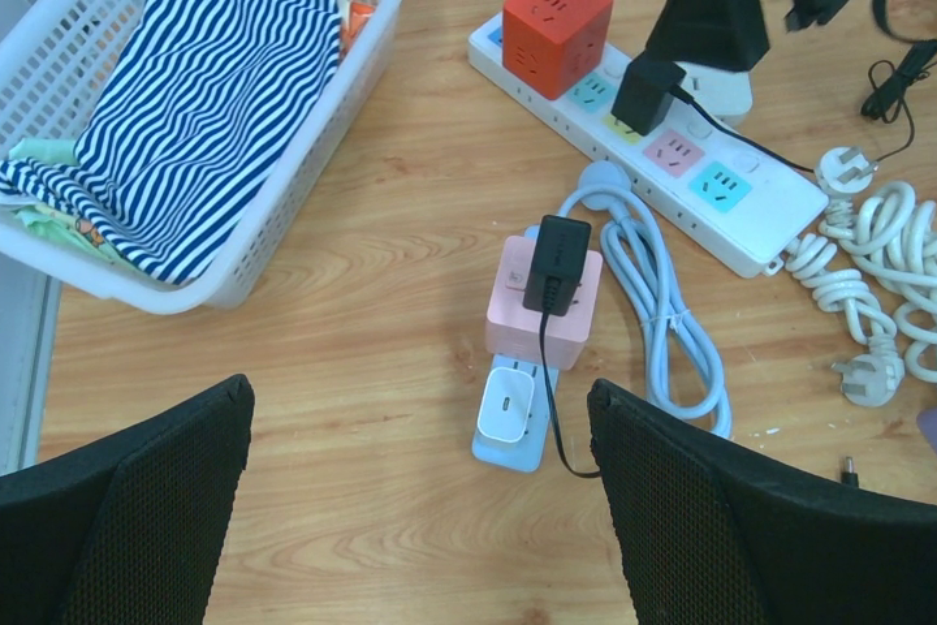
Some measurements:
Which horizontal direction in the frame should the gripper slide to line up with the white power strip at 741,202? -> right
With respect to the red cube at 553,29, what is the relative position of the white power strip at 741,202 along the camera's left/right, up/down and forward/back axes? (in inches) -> 5.3 inches right, 4.8 inches down and 0.1 inches forward
